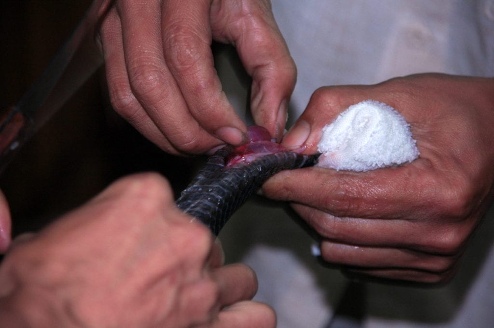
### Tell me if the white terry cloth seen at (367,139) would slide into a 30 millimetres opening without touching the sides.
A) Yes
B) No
B

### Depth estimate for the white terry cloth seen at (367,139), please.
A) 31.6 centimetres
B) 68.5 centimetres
A

